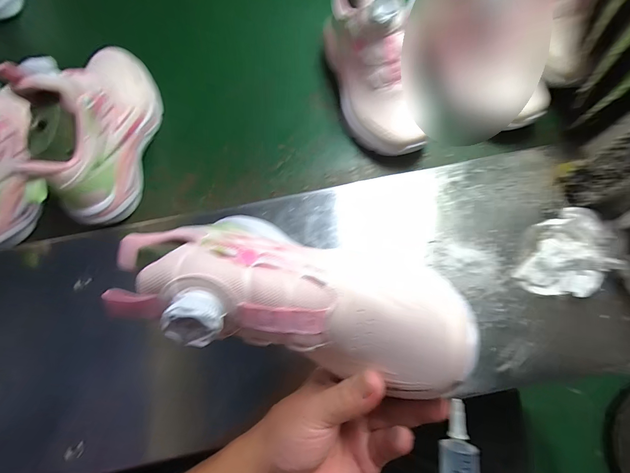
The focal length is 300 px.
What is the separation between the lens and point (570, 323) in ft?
0.968

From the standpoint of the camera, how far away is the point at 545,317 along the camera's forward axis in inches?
11.68

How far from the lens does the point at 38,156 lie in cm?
28.2

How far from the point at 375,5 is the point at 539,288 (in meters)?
0.330

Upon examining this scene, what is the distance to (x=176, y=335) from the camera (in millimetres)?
157

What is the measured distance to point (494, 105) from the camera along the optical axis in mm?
365

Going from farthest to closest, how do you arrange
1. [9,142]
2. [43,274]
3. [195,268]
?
[43,274] → [9,142] → [195,268]

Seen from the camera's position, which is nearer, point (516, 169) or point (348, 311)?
point (348, 311)

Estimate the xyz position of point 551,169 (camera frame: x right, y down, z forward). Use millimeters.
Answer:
(266, -75, 340)

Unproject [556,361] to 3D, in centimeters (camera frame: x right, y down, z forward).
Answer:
(22.9, 11.8, 28.7)

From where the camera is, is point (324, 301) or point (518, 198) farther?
point (518, 198)

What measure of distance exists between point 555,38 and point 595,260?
0.900 feet

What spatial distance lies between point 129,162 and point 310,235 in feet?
0.772

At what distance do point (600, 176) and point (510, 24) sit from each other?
18.8 cm

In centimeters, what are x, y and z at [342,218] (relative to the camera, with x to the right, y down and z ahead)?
(3.1, -2.1, 34.1)

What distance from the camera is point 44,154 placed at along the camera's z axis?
28.3 cm

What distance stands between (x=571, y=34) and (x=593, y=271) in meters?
0.282

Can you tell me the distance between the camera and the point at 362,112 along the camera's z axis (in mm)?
371

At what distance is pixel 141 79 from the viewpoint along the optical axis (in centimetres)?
39.4

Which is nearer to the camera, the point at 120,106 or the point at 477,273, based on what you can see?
the point at 477,273

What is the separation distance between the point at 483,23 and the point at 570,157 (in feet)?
0.597

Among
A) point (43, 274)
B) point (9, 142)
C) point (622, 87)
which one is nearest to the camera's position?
point (622, 87)

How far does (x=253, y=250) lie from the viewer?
0.193 metres
